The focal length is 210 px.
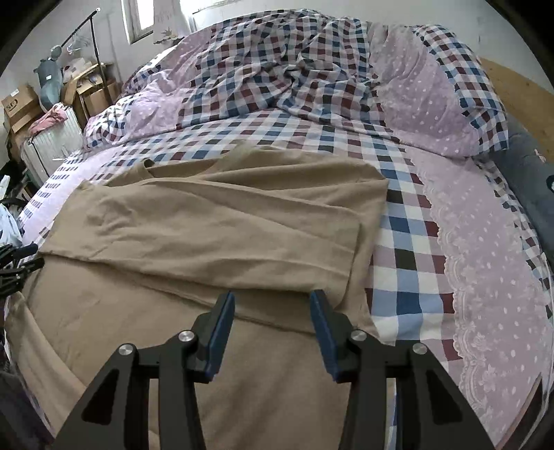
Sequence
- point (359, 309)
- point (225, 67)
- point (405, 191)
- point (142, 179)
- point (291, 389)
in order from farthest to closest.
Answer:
point (225, 67) > point (142, 179) > point (405, 191) > point (359, 309) > point (291, 389)

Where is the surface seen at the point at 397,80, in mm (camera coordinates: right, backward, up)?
(336, -378, 434)

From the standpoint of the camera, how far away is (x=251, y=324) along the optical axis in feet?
0.501

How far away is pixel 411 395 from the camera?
1.84 inches

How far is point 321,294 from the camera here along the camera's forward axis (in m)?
0.108

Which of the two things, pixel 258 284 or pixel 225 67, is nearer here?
pixel 258 284

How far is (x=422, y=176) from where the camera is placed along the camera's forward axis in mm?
265

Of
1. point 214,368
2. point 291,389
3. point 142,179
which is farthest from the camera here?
point 142,179

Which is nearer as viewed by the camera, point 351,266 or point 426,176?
point 351,266

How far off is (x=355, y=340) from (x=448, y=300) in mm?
156

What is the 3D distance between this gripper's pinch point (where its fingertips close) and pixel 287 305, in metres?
0.033

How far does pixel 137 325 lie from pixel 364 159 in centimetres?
36.6

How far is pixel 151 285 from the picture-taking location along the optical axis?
6.86 inches

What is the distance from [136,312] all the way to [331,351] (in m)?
0.169

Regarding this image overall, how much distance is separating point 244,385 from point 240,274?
90 millimetres

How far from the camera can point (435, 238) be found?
0.195 m

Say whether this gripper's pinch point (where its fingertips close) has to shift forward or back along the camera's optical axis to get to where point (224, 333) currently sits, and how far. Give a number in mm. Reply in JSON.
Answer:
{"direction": "back", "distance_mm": 40}

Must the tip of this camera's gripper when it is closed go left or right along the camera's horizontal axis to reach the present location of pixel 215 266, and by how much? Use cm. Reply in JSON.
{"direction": "left", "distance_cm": 5.1}

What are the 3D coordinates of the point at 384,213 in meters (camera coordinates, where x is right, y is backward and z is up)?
(0.131, -0.225, 0.032)

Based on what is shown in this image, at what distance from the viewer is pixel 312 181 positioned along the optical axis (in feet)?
0.793

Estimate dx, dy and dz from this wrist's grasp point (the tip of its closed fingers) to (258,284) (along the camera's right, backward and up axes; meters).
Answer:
(-0.013, -0.038, 0.002)

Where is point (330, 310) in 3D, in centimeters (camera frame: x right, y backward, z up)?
(2.7, -9.5, -3.3)

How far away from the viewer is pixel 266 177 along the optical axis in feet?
0.795

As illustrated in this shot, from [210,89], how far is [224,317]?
594mm

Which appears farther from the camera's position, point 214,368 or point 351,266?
point 351,266

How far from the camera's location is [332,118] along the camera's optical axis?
394 millimetres

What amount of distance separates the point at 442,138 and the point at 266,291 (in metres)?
0.510
